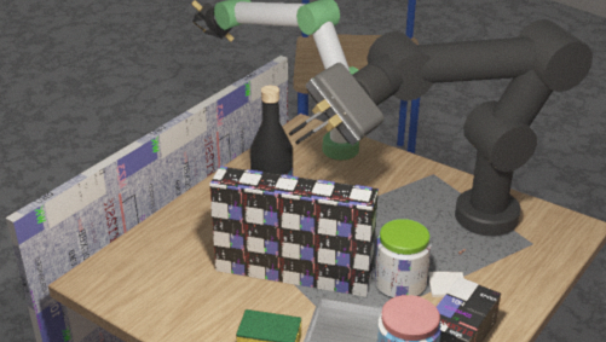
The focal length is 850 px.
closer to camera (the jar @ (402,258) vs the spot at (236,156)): The jar @ (402,258).
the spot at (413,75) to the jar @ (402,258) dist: 0.33 m.
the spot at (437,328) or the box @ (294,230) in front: The spot at (437,328).
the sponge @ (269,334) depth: 1.31 m.
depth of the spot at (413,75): 1.50 m.
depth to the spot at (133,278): 1.48 m.
